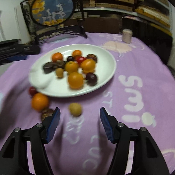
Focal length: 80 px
The loose tan longan located at (75, 109) and the small can located at (127, 33) differ in depth, and the closer of them is the loose tan longan.
When the dark mangosteen located at (46, 113) and the small tan longan located at (59, 72) are compared by distance to the camera, the closer is the dark mangosteen.
The camera is separated from the red tomato located at (32, 90) by 18.0 centimeters.
